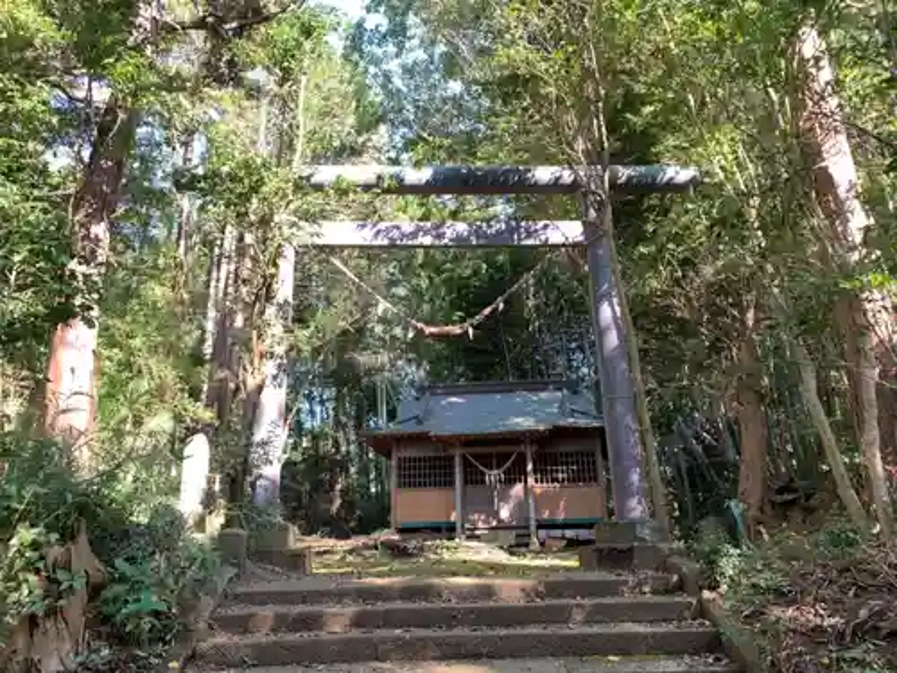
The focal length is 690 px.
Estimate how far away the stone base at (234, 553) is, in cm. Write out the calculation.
Opposite edges: (239, 528), (239, 572)
Real span ≈ 30.8 cm
Span in pixels = 572 − 528 = 44 px
Distance from the camera = focal length × real span ÷ span in pixels = 690 × 30.8 ÷ 44 = 483.0 cm
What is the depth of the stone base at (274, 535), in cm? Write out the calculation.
Opposite edges: (252, 535), (297, 535)
Real span ≈ 37.5 cm
Span in pixels = 297 − 252 = 45 px
Distance from the camera = focal length × real span ÷ span in pixels = 690 × 37.5 ÷ 45 = 575.0 cm
